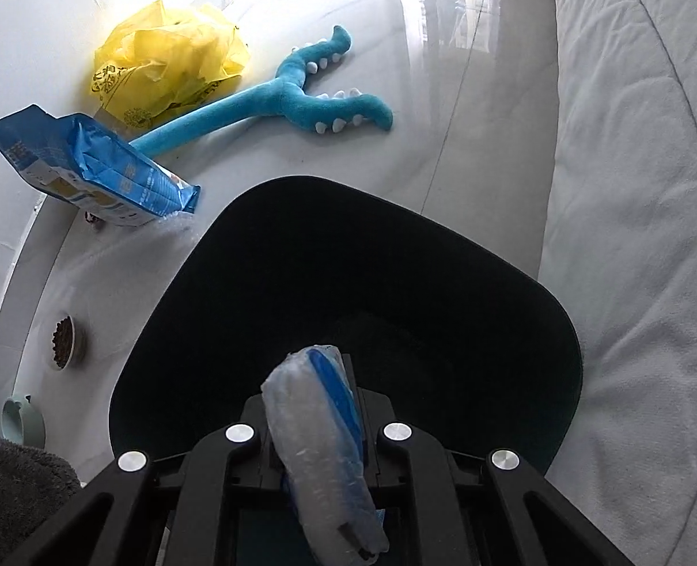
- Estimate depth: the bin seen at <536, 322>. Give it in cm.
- ~15.1 centimetres
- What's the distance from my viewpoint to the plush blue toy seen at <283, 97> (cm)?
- ~52.4 centimetres
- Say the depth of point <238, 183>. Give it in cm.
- ~54.2 centimetres
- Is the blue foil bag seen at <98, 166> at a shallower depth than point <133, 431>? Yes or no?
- No
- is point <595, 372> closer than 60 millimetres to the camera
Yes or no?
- No
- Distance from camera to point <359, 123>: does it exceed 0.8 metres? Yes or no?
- No
